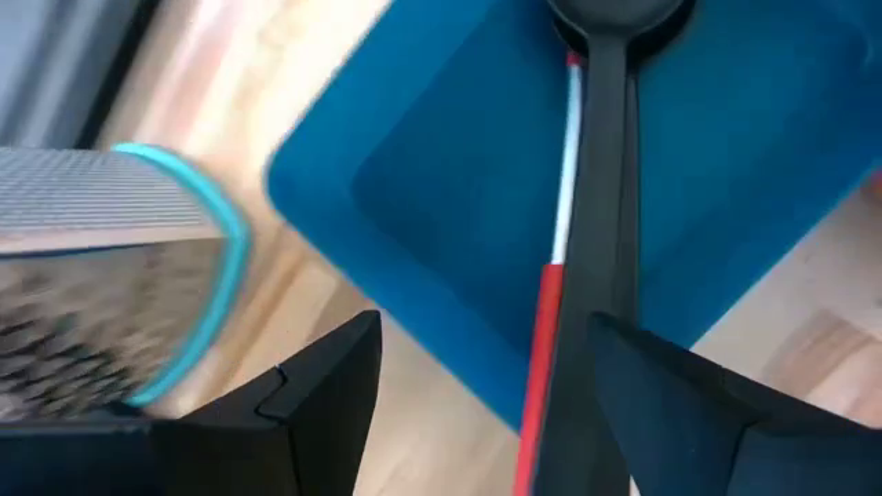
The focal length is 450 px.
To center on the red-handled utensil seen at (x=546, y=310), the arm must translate right.
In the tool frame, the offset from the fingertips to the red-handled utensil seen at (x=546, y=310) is 30 mm to the right, 28 mm down and 64 mm forward.
